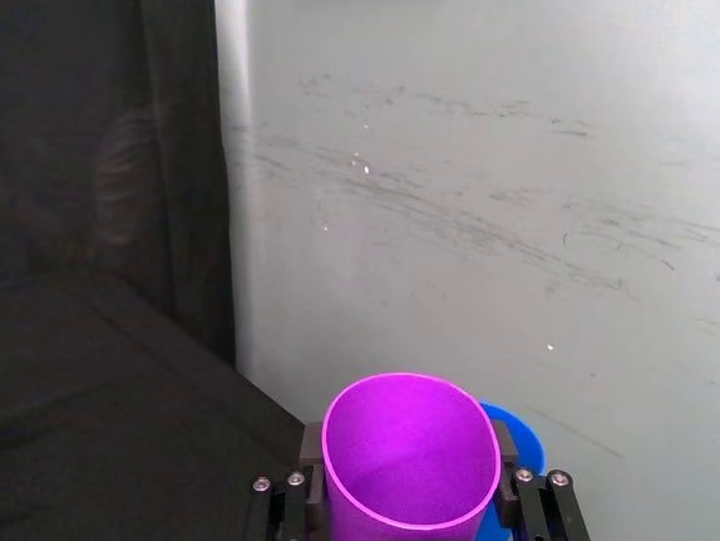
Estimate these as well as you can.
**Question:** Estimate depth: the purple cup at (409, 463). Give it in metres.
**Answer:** 0.169 m

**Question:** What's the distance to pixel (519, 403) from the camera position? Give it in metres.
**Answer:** 0.611 m

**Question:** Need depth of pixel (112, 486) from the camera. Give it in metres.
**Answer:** 0.397 m

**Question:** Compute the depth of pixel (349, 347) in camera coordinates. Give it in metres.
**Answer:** 0.843 m

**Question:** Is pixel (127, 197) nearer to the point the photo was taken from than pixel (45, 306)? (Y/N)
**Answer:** N

